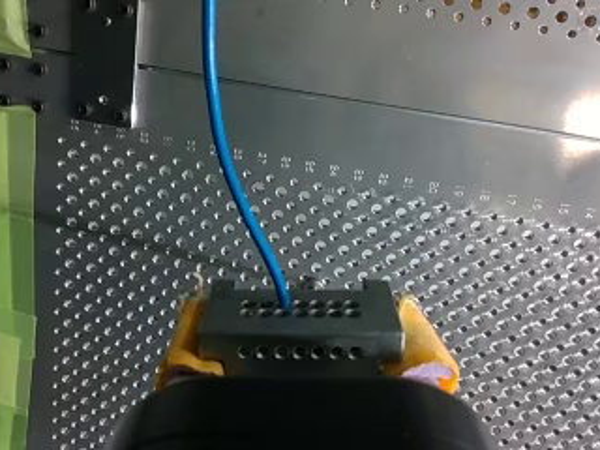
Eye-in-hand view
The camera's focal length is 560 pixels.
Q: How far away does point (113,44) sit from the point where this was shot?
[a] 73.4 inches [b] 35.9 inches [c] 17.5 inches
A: c
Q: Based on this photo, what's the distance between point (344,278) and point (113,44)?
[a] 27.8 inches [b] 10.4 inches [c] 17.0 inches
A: b
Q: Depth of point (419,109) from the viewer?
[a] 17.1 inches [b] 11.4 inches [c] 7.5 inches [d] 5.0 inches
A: a
